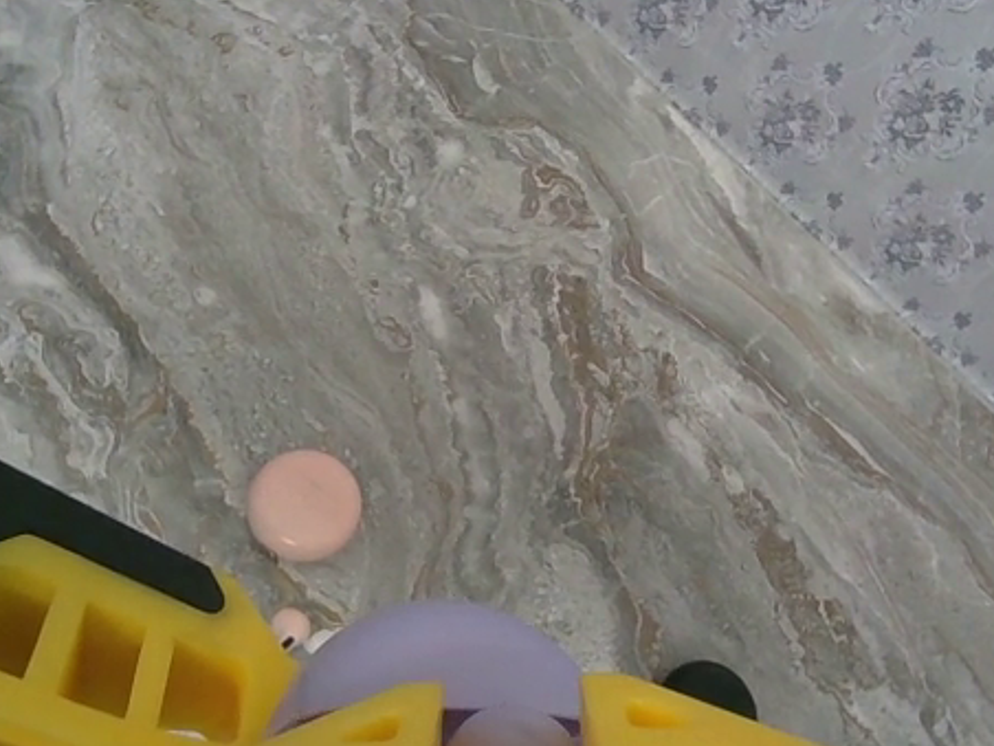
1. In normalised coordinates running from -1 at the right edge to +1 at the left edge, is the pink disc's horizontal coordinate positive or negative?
positive
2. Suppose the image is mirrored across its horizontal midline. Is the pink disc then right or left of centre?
left
